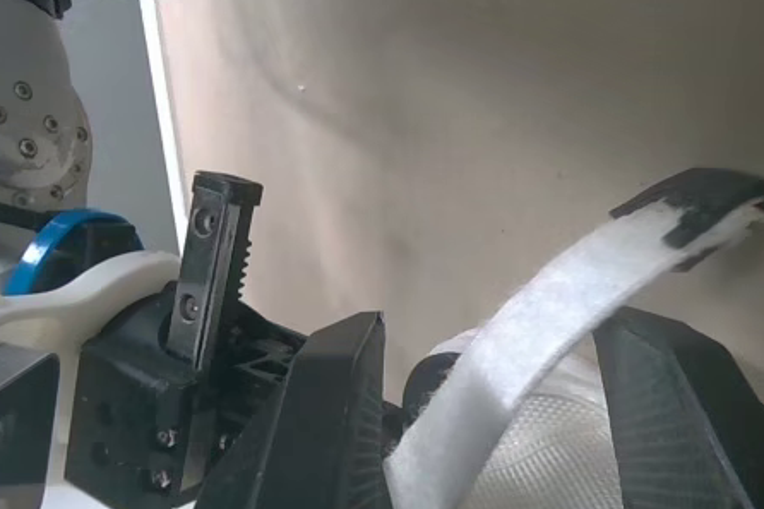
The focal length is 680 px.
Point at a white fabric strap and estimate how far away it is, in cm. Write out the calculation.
Pixel: (439, 460)
Edge pixels: (392, 498), (683, 215)
Span in pixels = sqrt((683 - 392)^2 + (498 - 215)^2) = 406 px
Real span: about 6.6 cm
Distance from the camera = focal length * real span / span in pixels = 680 * 6.6 / 406 = 11.1 cm
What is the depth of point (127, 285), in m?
0.17
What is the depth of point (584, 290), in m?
0.09
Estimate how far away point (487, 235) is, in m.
0.18
